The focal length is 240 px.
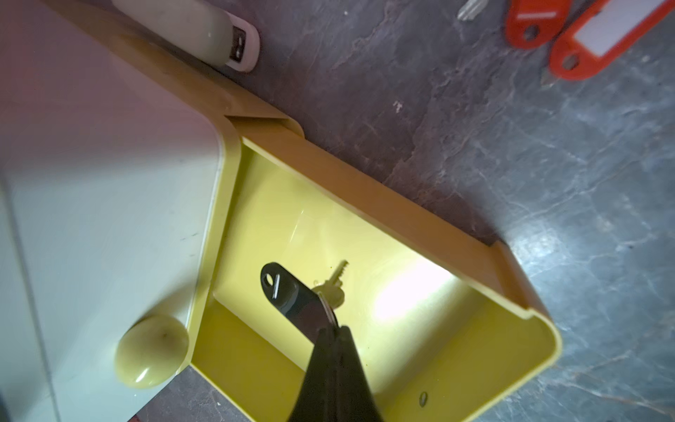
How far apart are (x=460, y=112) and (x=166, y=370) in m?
0.19

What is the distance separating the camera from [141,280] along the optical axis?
0.330ft

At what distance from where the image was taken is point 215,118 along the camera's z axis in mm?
108

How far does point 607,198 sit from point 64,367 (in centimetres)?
24.3

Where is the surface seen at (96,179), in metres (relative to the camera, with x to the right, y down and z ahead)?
(-0.067, -0.007, 0.067)

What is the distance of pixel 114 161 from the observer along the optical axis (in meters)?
0.07

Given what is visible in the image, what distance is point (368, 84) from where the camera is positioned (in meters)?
0.14

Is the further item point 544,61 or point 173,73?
point 173,73

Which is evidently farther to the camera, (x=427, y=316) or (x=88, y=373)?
(x=427, y=316)

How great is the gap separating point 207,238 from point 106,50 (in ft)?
0.32

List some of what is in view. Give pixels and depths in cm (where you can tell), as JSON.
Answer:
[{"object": "dark-tagged key", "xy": [292, 292]}, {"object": "bench", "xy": [475, 109], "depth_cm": 12.6}, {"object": "pale yellow knob", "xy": [152, 354], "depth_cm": 10.6}]

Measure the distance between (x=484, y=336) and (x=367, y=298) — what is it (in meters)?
0.08

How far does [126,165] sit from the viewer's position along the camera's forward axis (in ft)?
0.24

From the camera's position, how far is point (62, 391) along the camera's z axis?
0.10 metres

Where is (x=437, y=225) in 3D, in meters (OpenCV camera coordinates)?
(0.057, 0.010, 0.130)

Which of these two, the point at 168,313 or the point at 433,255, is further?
the point at 168,313

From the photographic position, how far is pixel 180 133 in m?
0.09

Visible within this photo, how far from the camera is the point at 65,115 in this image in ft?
0.22
